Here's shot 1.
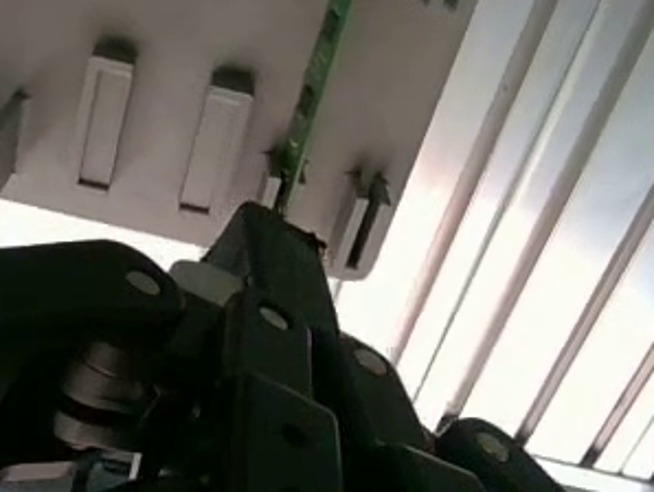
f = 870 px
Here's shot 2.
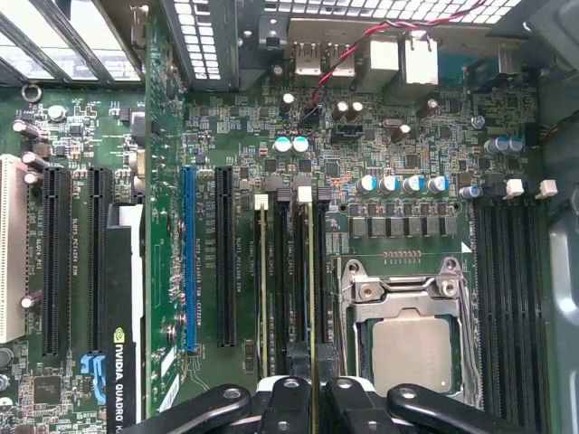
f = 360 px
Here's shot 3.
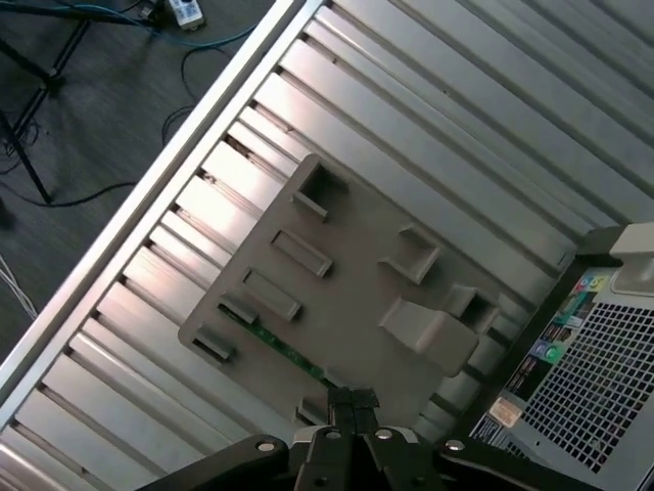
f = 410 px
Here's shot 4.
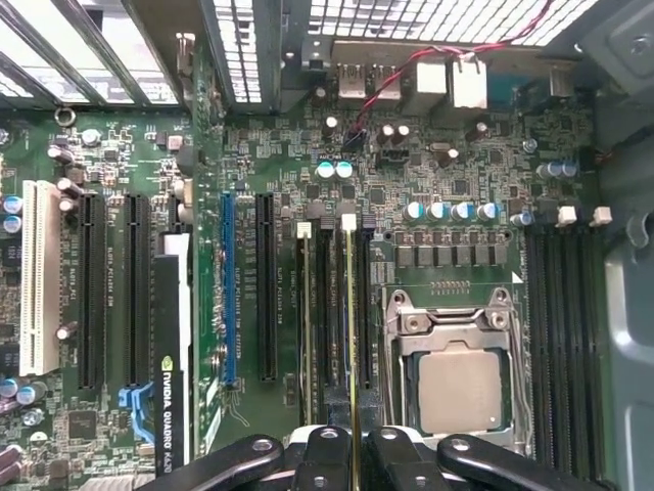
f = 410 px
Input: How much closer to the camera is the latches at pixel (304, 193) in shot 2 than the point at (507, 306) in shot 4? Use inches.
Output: 1.6
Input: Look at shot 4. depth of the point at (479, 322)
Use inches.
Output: 8.3
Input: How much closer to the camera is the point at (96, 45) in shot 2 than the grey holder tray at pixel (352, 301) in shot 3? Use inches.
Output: 8.4
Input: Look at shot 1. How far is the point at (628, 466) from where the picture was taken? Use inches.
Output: 18.3
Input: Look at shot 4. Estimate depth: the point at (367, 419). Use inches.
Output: 5.5
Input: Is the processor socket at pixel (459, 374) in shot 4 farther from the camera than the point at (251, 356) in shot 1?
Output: yes
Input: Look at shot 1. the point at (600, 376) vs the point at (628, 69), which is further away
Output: point at (600, 376)
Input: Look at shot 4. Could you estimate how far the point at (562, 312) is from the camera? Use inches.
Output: 8.6
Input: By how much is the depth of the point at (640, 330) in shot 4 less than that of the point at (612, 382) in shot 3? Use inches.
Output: 1.9
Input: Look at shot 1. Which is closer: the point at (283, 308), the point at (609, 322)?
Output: point at (283, 308)
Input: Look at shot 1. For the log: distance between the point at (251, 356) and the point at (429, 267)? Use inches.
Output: 11.6
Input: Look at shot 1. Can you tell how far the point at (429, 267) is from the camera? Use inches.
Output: 15.8
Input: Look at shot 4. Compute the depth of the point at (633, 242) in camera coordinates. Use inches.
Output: 8.2
